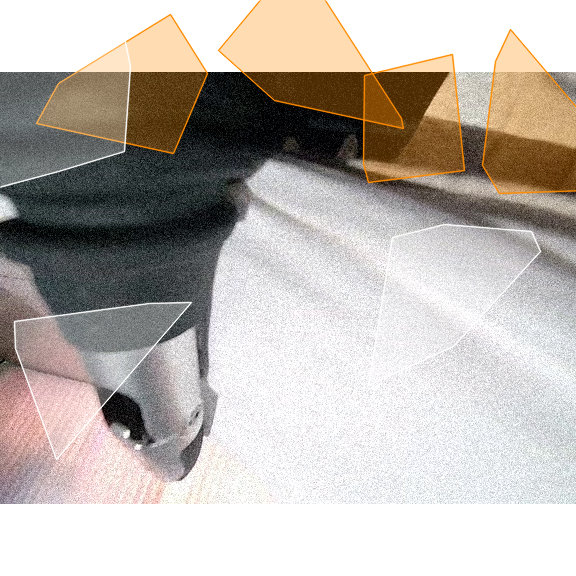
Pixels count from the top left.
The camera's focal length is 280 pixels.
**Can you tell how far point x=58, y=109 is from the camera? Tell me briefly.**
Roughly 0.091 metres from the viewpoint.

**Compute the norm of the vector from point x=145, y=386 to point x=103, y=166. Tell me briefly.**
Roughly 0.127 metres.

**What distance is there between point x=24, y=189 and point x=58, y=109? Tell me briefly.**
Around 0.034 metres.

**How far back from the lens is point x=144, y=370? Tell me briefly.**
About 0.168 metres.

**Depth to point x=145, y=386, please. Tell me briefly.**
Roughly 0.176 metres from the viewpoint.

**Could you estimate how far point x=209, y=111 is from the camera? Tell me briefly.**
Roughly 0.106 metres from the viewpoint.

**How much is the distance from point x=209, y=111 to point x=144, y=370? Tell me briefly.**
Roughly 0.138 metres in a straight line.

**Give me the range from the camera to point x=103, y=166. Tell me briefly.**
Estimated at 0.100 metres.

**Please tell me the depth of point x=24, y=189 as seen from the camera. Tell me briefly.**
0.105 metres or so.

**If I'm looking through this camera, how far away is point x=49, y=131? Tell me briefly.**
I'd estimate 0.095 metres.

